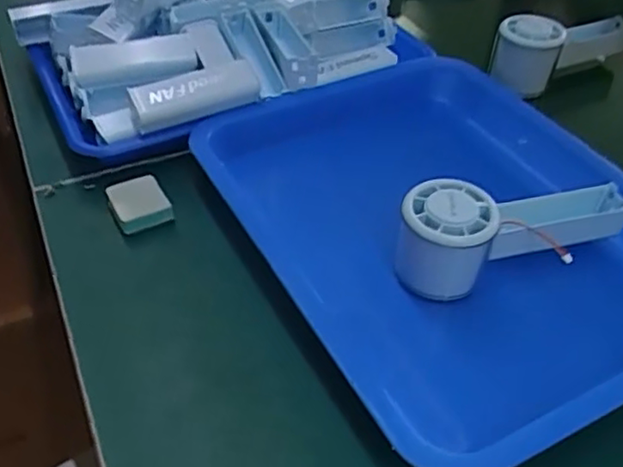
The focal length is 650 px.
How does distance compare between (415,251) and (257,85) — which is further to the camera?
(257,85)

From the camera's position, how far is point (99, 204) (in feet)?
1.641

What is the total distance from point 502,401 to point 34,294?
23.73 inches

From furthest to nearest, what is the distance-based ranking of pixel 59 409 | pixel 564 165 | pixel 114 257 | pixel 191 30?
1. pixel 59 409
2. pixel 191 30
3. pixel 564 165
4. pixel 114 257

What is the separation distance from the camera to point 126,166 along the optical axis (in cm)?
52.2

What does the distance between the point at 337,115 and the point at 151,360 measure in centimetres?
27.1

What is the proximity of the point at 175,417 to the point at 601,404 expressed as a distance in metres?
0.227

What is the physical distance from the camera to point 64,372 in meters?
0.834

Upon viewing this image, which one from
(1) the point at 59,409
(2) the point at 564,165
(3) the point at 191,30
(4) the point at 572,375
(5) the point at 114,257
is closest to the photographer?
(4) the point at 572,375

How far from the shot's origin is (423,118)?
1.900 feet

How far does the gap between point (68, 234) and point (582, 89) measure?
53.8 cm

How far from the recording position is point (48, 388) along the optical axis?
2.746 feet

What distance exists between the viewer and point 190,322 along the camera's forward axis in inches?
16.24

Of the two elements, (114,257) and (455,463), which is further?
(114,257)

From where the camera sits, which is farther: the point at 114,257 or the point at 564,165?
the point at 564,165

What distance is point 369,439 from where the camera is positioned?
0.345 meters

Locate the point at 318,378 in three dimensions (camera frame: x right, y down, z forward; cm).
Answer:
(0.4, 8.1, 36.5)

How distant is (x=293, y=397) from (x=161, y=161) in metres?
0.252

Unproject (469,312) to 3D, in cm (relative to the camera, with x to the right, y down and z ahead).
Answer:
(10.3, 5.2, 42.8)

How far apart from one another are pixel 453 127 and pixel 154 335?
317 mm

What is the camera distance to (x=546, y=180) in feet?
1.748

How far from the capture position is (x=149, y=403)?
368 mm

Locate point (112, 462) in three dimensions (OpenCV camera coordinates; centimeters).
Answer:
(-10.6, 12.2, 34.2)
